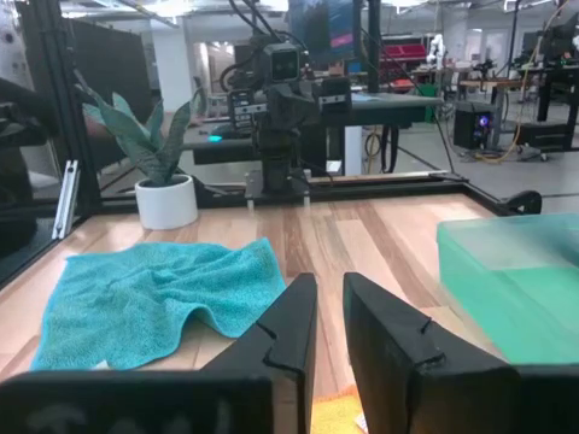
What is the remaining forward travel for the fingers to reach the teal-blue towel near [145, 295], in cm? 25.4cm.
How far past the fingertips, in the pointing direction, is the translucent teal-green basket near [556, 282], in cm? 28.3cm.
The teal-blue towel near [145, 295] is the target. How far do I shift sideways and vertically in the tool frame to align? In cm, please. 16.2cm to the left / 16.1cm down.
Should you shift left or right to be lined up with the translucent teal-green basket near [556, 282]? Right.
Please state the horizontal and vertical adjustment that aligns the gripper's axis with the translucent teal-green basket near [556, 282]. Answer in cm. 28.5cm to the right / 16.2cm down.
